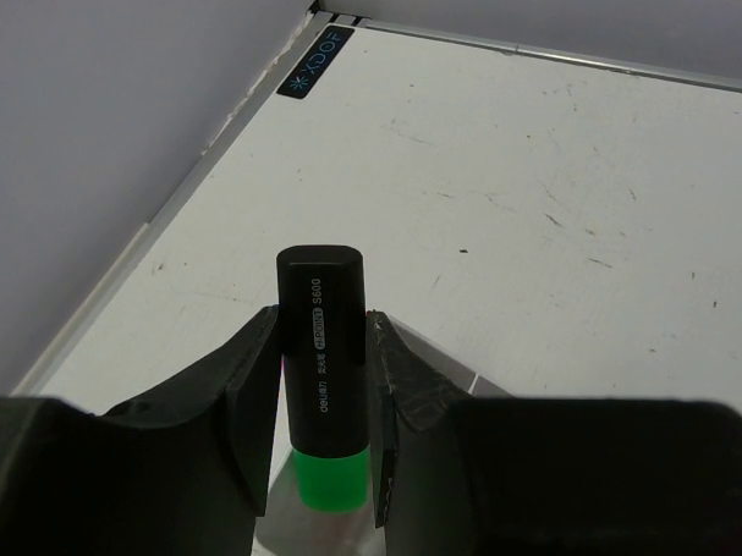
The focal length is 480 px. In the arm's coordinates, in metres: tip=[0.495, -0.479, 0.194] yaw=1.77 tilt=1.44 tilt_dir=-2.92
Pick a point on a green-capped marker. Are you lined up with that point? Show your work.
Green-capped marker: at (320, 324)
Where the gripper would land if it went straight down: (324, 321)
Error right in the picture ≈ 0.003 m
Error up in the picture ≈ -0.008 m
Picture right, in the arm's axes = (cos(yaw), sin(yaw)) = (cos(1.77), sin(1.77)) = (-0.198, 0.980)
Picture up, in the arm's axes = (-sin(yaw), cos(yaw)) = (-0.980, -0.198)
Move = error right × picture right + error up × picture up = 0.003 × (-0.198, 0.980) + (-0.008) × (-0.980, -0.198) = (0.007, 0.005) m
New position = tip + move = (0.495, -0.479) + (0.007, 0.005) = (0.502, -0.474) m
Length of the move = √(0.007² + 0.005²) = 0.009 m
Lined up (within 0.02 m)? 0.009 < 0.02, so yes
